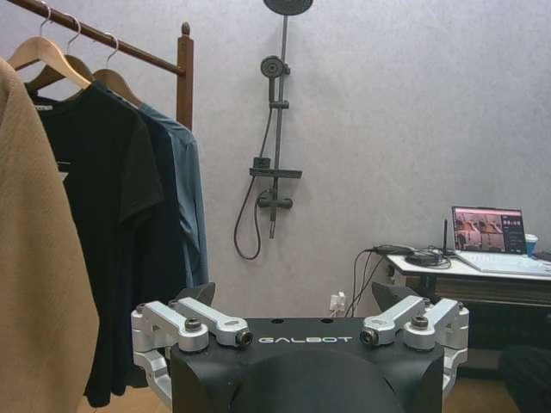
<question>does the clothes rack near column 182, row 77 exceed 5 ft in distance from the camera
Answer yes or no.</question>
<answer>no</answer>
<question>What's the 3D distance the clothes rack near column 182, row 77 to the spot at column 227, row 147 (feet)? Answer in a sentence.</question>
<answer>In the real scene, the clothes rack near column 182, row 77 and the spot at column 227, row 147 are separated by 2.8 ft, point to point.</answer>
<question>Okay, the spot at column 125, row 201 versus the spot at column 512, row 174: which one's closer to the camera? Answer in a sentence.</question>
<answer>Of the spot at column 125, row 201 and the spot at column 512, row 174, the one in front from the camera's view is the spot at column 125, row 201.</answer>
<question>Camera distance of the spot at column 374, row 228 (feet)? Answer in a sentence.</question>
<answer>From where the picture was taken, the spot at column 374, row 228 is about 6.3 ft away.</answer>
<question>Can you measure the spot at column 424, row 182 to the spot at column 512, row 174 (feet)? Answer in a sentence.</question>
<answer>The distance from the spot at column 424, row 182 to the spot at column 512, row 174 is 1.6 ft.</answer>
